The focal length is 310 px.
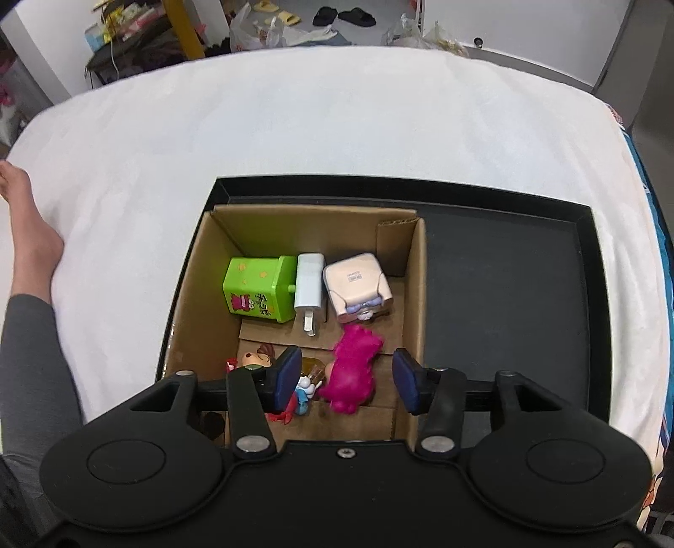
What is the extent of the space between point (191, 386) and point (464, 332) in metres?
0.232

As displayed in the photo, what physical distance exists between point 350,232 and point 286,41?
59.26 inches

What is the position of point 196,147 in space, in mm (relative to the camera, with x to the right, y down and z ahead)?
(-217, -191, 388)

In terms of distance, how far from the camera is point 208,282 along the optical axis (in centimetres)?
21.4

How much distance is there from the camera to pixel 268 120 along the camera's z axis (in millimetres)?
390

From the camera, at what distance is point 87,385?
0.903ft

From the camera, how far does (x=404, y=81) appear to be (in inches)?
15.75

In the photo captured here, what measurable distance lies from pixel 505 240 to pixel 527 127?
211 mm

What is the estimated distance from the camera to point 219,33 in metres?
1.236

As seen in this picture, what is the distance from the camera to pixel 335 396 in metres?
0.214

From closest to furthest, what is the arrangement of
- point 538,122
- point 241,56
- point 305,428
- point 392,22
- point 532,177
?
1. point 305,428
2. point 532,177
3. point 538,122
4. point 241,56
5. point 392,22

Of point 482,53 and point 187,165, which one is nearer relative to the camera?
point 187,165

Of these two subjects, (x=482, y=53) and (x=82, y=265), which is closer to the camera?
(x=82, y=265)

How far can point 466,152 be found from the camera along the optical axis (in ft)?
1.116

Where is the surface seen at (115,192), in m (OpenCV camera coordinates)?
(-0.363, -0.137, 0.382)

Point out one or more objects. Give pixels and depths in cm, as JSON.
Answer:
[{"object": "pale pink charger", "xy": [356, 284], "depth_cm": 22.5}, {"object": "black tray", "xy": [506, 286], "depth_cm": 26.8}]

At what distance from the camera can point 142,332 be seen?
0.288 m

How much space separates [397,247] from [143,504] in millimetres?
211
